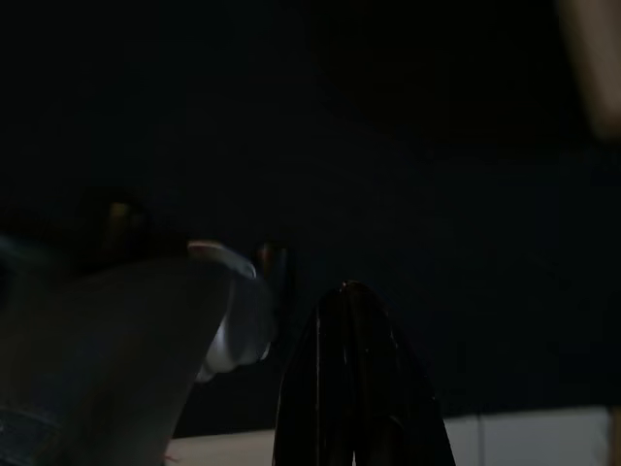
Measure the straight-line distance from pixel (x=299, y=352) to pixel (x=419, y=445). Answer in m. 0.027 m
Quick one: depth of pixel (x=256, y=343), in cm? 35.5 cm
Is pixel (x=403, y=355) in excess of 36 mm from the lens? yes
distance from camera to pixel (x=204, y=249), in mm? 474 mm
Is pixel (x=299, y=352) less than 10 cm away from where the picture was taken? yes
